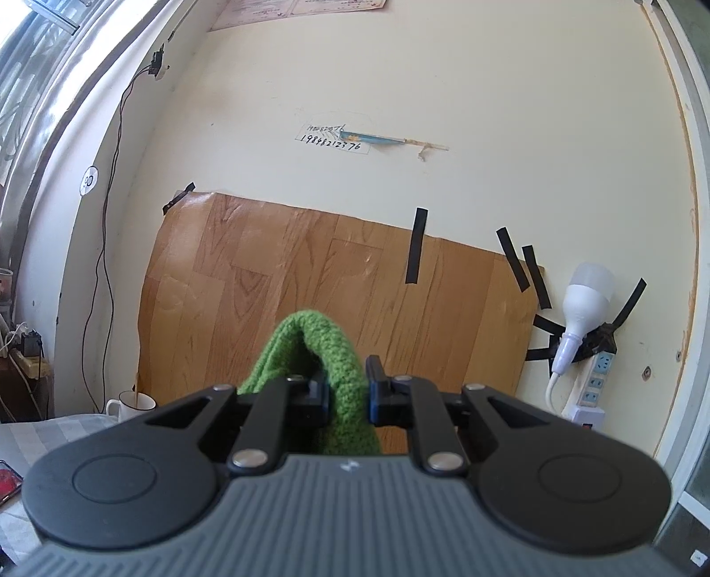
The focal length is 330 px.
Checking: how far is the wood-pattern sheet at (310, 284) from point (420, 402)? Report lengths in inches. Tell me briefly. Somewhere around 20.9 inches.
In terms of distance to the camera, which is greater: point (217, 77) or the wood-pattern sheet at (310, 284)? Tell me briefly. Point (217, 77) is more distant.
Can you see whether point (81, 132) or point (420, 402) is farther from the camera? Tell me briefly. My answer is point (81, 132).
Say the depth of point (372, 350). Report lengths in inches. Tell me briefly. Somewhere near 22.0 inches.
Say the depth of point (437, 222). Report lengths in inches. Tell me briefly. Estimated at 22.4 inches.
